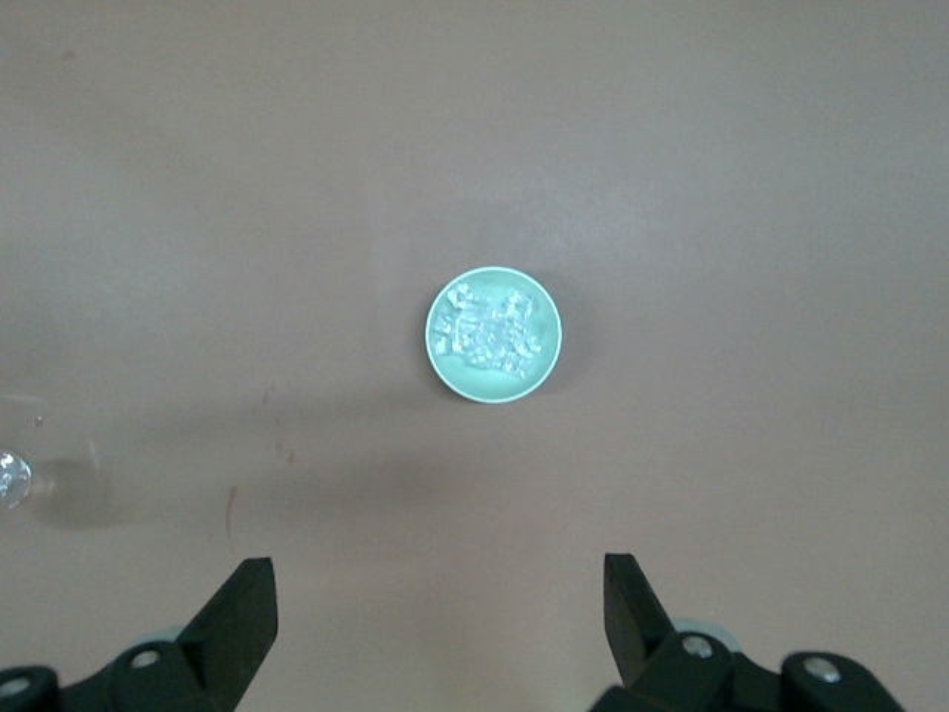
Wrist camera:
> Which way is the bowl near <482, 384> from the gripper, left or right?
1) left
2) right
2)
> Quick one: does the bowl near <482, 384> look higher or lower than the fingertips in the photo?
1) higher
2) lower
1)
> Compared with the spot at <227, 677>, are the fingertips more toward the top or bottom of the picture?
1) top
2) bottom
1)
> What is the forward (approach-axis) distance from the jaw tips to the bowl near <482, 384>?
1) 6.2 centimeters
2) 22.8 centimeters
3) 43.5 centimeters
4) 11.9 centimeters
3)
